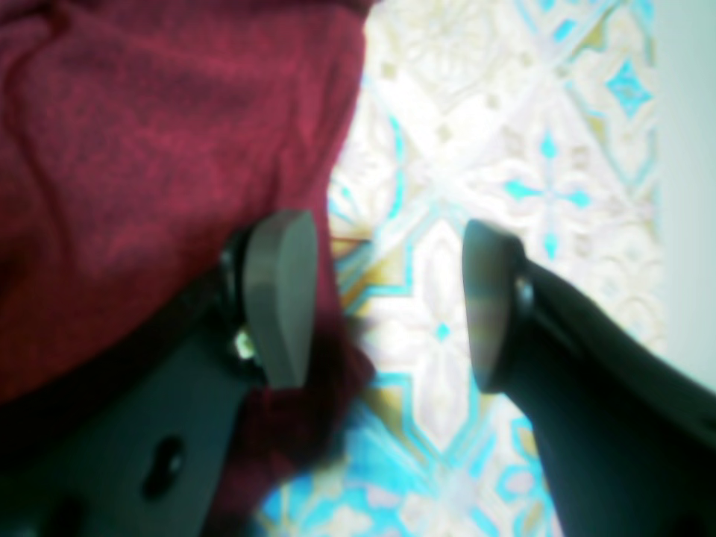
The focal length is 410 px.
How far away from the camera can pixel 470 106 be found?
0.172 meters

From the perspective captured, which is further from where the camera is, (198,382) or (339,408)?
(339,408)

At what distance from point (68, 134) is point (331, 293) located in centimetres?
8.8

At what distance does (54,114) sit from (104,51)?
24 mm

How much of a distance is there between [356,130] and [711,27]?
289 mm

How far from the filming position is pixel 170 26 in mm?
131

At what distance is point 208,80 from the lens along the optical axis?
0.134 meters

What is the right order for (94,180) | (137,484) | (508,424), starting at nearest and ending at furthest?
(137,484) → (94,180) → (508,424)

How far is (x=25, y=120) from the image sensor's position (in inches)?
4.54

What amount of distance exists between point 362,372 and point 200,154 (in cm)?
9.0

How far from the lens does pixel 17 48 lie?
0.382 ft

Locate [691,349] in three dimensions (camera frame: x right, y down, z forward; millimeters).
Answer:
(190, 46, 220)

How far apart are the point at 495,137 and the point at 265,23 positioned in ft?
0.334

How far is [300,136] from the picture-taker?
14.4 cm

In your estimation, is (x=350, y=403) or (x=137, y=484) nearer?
(x=137, y=484)

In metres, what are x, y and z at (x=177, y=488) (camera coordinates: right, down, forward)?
(-0.031, 0.039, 0.073)

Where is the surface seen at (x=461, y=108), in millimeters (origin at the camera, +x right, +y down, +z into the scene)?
(44, -67, 170)

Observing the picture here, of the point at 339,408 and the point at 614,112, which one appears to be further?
the point at 614,112

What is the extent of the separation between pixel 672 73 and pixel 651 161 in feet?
0.218

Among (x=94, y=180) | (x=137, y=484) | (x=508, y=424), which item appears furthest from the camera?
(x=508, y=424)

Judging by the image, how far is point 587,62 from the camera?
0.671ft

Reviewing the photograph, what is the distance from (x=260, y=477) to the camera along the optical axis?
12.8cm

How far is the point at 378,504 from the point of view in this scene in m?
0.141
